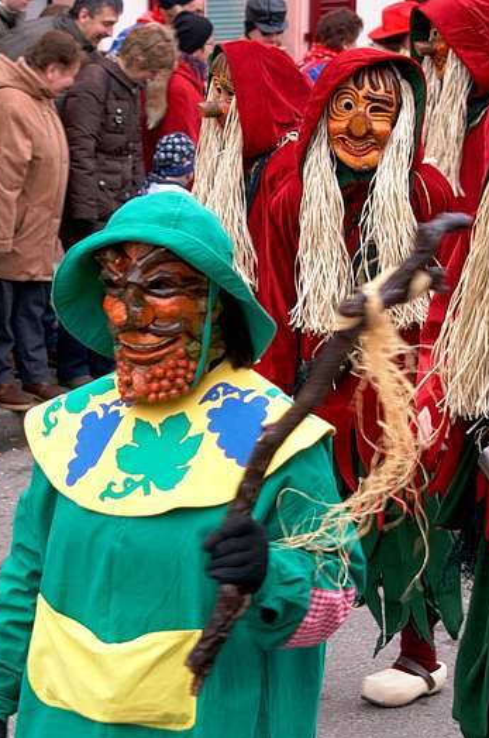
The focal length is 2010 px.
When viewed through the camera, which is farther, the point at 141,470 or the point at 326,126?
the point at 326,126

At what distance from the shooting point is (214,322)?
11.2ft

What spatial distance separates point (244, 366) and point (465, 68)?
4404 mm

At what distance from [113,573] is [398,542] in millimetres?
2747

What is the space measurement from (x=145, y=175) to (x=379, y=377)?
26.2 ft

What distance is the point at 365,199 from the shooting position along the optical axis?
231 inches

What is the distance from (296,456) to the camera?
10.7 ft

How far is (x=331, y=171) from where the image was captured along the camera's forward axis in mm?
5857

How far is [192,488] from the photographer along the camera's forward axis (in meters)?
3.25

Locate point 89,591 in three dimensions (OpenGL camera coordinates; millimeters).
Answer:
(-255, -367, -3296)

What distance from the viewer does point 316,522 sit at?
128 inches

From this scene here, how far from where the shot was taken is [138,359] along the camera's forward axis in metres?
3.35

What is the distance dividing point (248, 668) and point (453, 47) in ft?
15.6

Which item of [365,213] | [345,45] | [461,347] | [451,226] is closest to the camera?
[451,226]

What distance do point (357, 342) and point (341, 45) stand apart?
8048 mm

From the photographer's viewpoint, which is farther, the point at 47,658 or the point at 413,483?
the point at 413,483

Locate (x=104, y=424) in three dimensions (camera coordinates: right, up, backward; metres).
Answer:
(-0.24, -0.09, -3.42)

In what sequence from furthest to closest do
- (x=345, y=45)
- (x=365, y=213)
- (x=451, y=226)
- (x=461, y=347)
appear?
(x=345, y=45)
(x=365, y=213)
(x=461, y=347)
(x=451, y=226)

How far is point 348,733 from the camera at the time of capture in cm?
598

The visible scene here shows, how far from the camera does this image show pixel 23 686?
3.41 meters

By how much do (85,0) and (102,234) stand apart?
816 cm

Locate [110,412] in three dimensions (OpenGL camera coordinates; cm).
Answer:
(-23, -7, -343)

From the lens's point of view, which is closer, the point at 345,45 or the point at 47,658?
the point at 47,658
